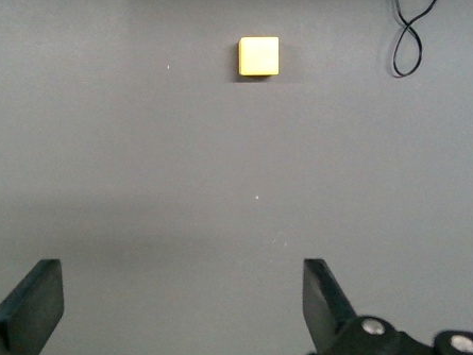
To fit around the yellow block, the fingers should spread 5 centimeters.
